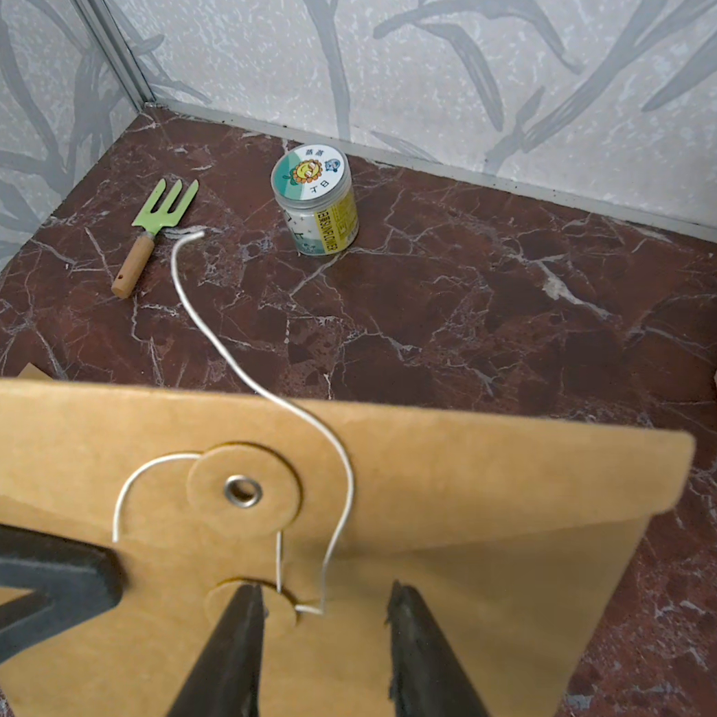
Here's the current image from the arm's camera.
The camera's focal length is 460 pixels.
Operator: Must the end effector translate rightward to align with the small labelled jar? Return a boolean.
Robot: false
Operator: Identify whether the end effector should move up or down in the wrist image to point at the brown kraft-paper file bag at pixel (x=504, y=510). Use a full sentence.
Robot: Per the wrist feed, pointing the jaws at the brown kraft-paper file bag needs a move up.
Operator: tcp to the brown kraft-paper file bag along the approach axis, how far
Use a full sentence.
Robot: The approach-axis offset between the TCP and the brown kraft-paper file bag is 0.9 centimeters.
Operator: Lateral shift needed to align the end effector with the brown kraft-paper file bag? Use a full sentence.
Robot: With respect to the gripper tips, the lateral displacement of the brown kraft-paper file bag is 3.7 centimeters to the right.
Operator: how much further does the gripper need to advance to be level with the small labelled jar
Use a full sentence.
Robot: The remaining forward travel before the fingers are even with the small labelled jar is 44.5 centimeters.
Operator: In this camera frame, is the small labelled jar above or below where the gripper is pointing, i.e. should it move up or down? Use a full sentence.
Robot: Pointing the TCP at the small labelled jar means moving it in the image up.
